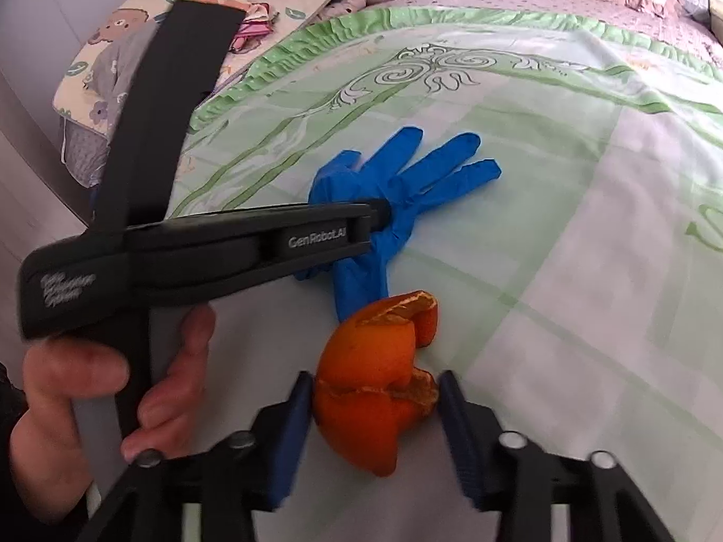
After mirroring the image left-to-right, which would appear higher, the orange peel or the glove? The glove
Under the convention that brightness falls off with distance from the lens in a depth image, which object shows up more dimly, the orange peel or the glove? The glove
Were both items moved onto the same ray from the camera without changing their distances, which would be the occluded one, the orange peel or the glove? The glove
